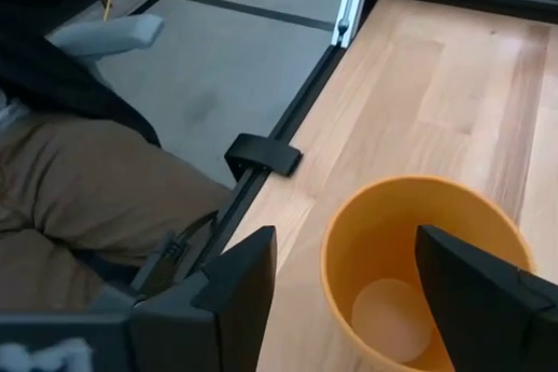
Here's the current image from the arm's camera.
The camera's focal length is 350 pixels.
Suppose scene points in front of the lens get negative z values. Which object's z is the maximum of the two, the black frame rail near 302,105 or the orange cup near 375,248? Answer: the orange cup
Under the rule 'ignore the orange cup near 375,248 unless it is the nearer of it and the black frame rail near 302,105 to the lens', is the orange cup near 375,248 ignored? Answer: no
